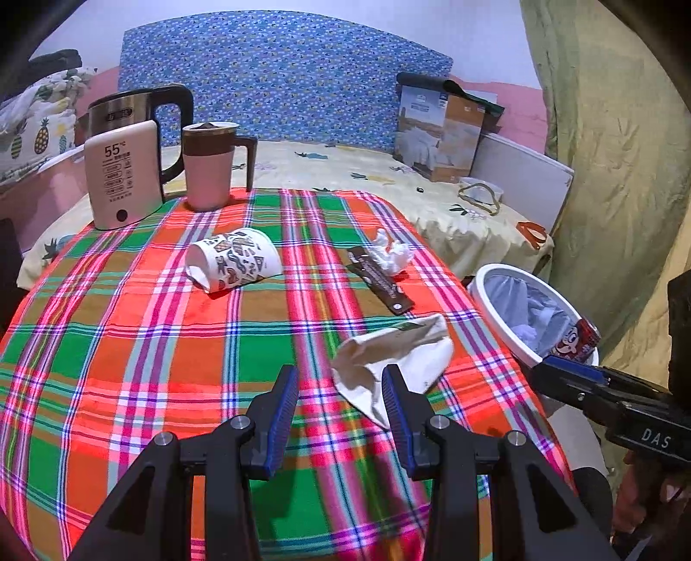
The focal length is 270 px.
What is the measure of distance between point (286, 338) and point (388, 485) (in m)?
0.13

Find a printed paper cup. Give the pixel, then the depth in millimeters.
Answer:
(233, 263), 224 millimeters

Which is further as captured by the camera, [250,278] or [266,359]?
[250,278]

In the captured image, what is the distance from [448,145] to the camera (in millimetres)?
1086

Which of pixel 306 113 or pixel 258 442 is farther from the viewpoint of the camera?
pixel 306 113

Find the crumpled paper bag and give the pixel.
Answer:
[391, 358]

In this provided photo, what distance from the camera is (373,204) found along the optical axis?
1.528ft

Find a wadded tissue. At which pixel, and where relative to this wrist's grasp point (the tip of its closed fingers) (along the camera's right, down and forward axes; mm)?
(393, 254), offset (53, -85, 141)

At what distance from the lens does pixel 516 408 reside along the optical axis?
0.18 meters

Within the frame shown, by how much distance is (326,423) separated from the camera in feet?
0.51

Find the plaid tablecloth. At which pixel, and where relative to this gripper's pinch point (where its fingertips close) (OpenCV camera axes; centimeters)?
(130,345), offset (-17.0, 0.0, 3.1)

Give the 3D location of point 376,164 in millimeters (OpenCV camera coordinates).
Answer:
(167, -685, 1186)

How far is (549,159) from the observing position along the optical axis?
0.81 meters

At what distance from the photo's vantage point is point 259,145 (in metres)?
1.12

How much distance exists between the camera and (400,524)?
11.0 cm

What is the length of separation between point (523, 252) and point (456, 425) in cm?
101.0

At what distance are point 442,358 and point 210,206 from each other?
1.241 feet

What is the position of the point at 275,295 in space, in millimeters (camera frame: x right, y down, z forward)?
(-62, -6, 239)

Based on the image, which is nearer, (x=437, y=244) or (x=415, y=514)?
(x=415, y=514)

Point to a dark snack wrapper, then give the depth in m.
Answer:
(380,280), 0.266 m

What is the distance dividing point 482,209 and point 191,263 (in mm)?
1097

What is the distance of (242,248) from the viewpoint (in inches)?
9.25
